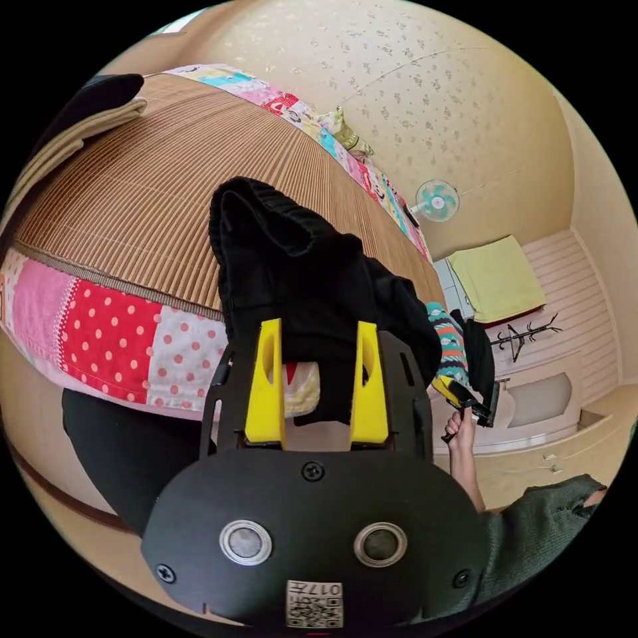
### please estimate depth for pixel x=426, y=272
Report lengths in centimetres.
The camera is 102.6 centimetres from pixel x=426, y=272.

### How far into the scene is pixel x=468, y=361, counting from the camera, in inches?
About 29.0 inches.

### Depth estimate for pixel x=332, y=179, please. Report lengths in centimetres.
Around 52.9 centimetres.

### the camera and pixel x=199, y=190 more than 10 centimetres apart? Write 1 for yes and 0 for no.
1

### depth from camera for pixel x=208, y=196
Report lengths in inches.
Maybe 8.4 inches.

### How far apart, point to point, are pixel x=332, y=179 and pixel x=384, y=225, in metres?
Straight line: 0.329 metres.

